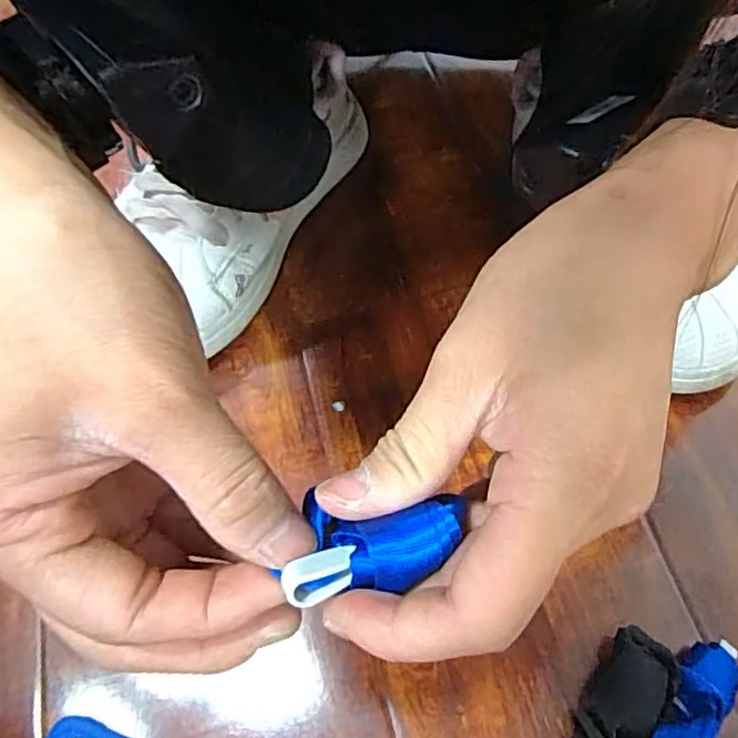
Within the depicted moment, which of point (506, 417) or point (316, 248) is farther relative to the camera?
point (316, 248)

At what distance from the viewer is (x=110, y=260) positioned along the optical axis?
15.3cm

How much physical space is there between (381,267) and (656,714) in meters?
0.288

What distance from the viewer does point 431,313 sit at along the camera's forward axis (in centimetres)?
38.6

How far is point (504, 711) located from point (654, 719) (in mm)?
65

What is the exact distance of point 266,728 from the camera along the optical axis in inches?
11.41

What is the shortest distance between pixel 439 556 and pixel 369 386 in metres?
0.222

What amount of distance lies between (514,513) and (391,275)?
29.4cm

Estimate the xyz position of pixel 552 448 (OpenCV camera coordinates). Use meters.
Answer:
(0.038, 0.016, 0.126)

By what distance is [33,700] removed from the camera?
0.312 m

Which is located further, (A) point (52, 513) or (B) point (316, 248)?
(B) point (316, 248)

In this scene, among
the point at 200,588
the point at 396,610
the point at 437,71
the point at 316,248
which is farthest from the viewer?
the point at 437,71

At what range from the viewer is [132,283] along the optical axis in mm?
153

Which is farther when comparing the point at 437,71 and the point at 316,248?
the point at 437,71

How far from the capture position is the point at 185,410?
14.9 cm

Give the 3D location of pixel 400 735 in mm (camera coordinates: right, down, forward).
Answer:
(16, 162, 280)

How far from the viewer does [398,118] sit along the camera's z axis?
472 mm

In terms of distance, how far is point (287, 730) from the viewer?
28.8 centimetres

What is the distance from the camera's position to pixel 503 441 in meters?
0.136

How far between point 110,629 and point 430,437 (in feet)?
0.270

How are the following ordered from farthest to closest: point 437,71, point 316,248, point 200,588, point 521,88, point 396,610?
point 437,71, point 316,248, point 521,88, point 200,588, point 396,610

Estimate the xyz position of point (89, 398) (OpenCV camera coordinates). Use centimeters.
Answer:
(-5.7, 0.6, 14.5)

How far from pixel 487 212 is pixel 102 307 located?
0.315 m
